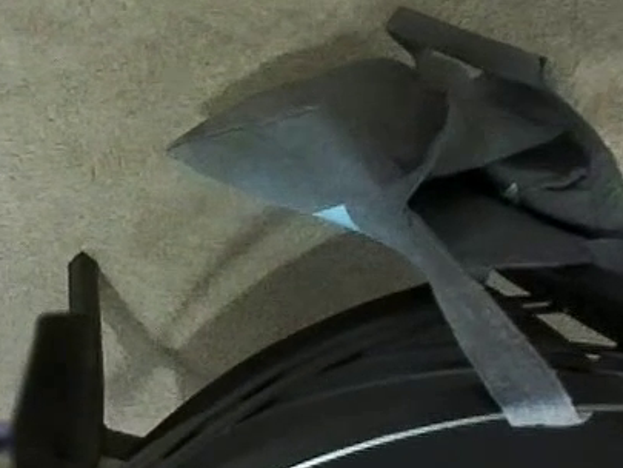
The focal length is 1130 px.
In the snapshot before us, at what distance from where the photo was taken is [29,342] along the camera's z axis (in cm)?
131.4

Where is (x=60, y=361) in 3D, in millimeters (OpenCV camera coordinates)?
(-33, 17, 144)

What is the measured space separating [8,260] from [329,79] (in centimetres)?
53.5

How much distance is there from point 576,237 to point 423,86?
0.763 ft

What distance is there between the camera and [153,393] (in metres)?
1.358

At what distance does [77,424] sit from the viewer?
0.423 feet

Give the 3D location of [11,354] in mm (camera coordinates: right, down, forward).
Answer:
(-359, 145, 1318)

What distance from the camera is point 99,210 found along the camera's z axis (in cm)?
128.3

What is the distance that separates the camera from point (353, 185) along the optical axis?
2.411 ft

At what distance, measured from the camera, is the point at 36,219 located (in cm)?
127.5

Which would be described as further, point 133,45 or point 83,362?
point 133,45

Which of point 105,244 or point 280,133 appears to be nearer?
point 280,133

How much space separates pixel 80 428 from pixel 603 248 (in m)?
0.593

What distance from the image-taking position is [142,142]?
49.91 inches

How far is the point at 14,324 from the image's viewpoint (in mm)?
1308

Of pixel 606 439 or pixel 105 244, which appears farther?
pixel 105 244

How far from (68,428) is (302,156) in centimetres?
69.4

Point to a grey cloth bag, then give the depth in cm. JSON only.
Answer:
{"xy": [343, 131], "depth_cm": 78.5}
